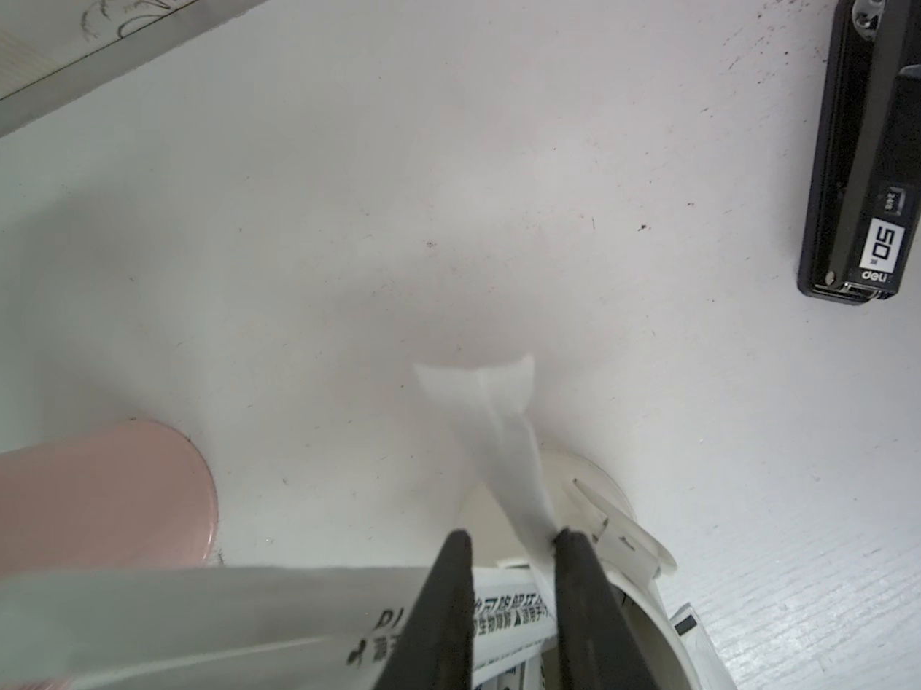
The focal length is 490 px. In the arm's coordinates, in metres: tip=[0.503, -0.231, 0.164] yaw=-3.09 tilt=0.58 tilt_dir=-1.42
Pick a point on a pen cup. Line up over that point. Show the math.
Pen cup: at (60, 499)
Going straight down, the gripper lands at: (546, 422)
Gap right in the picture ~ -0.184 m
Gap up in the picture ~ -0.017 m
Picture right, in the arm's axes = (cos(yaw), sin(yaw)) = (cos(-3.09), sin(-3.09)) = (-0.999, -0.052)
Picture up, in the arm's axes = (-sin(yaw), cos(yaw)) = (0.052, -0.999)
Move = gap right * picture right + gap up * picture up = -0.184 * (-0.999, -0.052) + (-0.017) * (0.052, -0.999) = (0.183, 0.027) m
New position = tip + move = (0.503, -0.231) + (0.183, 0.027) = (0.686, -0.204) m
Distance to move = sqrt(0.183**2 + 0.027**2) = 0.185 m
Already lined up (within 0.02 m)? 0.185 >= 0.02, so no
